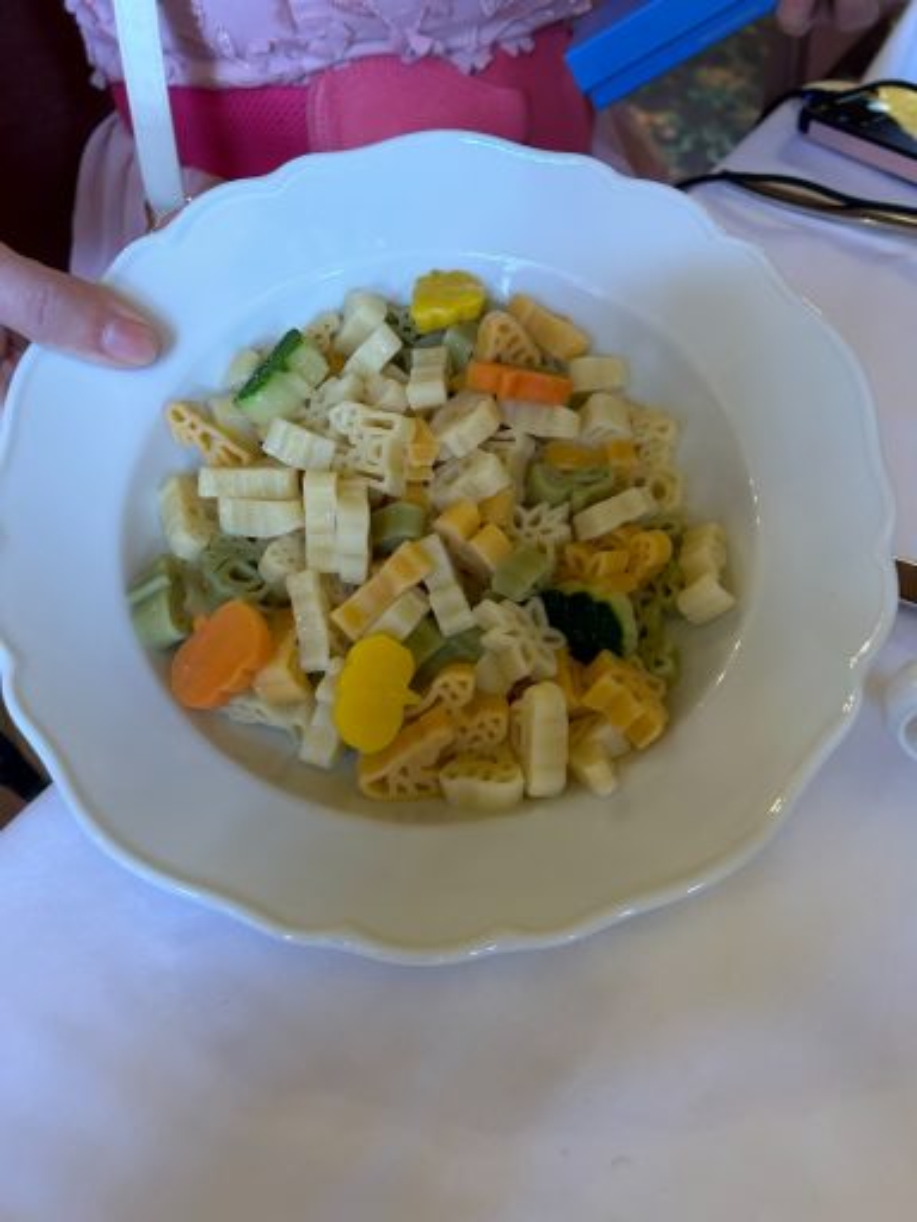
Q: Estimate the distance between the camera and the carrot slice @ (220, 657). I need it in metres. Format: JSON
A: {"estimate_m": 0.467}
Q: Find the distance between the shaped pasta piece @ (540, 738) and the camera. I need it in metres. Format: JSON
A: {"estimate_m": 0.454}
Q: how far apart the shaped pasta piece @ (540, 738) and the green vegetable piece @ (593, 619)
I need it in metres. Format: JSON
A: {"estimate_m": 0.040}
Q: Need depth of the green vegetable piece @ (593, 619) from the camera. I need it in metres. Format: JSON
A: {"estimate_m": 0.475}
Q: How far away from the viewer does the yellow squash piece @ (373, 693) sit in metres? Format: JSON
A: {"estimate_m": 0.460}
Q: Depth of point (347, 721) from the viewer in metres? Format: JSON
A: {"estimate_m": 0.457}
